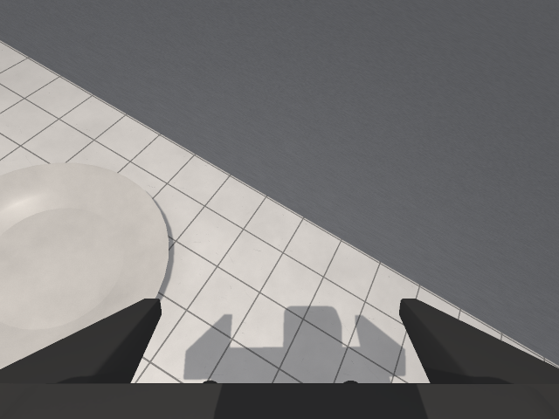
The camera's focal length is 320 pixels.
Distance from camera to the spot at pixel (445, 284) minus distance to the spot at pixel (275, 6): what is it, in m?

-0.70

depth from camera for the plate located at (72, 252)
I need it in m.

0.34

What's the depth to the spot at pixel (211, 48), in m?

1.64

